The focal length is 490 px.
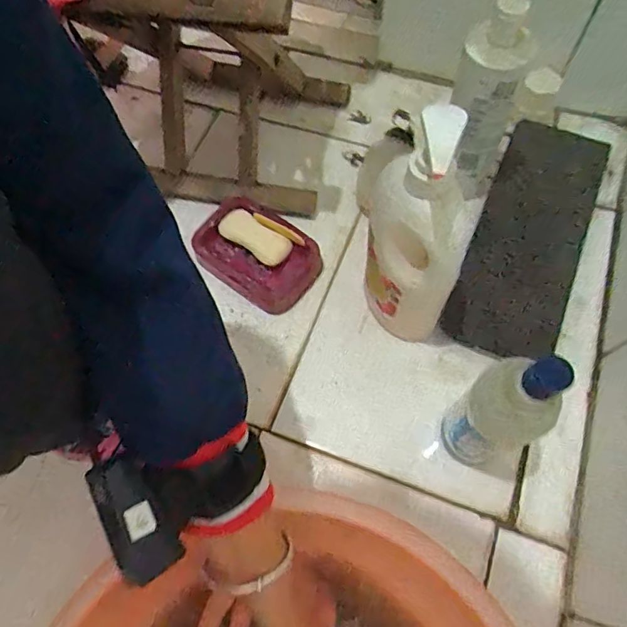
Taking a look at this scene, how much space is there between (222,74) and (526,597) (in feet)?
2.383

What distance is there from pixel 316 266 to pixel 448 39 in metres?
0.551

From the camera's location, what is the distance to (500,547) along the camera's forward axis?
0.453m

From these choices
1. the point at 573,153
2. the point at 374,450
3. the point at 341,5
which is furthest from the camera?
the point at 341,5

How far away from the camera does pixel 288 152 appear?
670 mm

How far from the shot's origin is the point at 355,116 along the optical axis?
680mm

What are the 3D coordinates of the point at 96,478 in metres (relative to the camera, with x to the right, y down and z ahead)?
(-0.125, 0.095, 0.280)

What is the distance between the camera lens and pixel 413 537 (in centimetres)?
36.0

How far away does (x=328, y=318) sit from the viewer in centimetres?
56.4

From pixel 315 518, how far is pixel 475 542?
0.520 ft

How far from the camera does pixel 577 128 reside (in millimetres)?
641

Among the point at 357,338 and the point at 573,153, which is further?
the point at 573,153

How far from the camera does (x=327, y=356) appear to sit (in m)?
0.549

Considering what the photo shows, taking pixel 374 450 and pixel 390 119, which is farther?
pixel 390 119

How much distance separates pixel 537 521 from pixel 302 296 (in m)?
0.331

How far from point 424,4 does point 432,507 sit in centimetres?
79.1

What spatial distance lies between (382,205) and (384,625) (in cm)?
35.1

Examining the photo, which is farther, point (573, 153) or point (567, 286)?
point (573, 153)

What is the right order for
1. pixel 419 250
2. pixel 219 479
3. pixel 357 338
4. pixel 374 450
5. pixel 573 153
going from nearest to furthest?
pixel 219 479
pixel 419 250
pixel 374 450
pixel 357 338
pixel 573 153

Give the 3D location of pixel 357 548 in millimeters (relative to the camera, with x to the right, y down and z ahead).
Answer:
(38, 203, 421)

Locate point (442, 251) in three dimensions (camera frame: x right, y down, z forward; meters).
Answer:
(0.105, -0.050, 0.398)

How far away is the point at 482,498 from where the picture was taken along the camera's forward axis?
0.473m

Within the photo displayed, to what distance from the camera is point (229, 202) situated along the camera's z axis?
23.68 inches
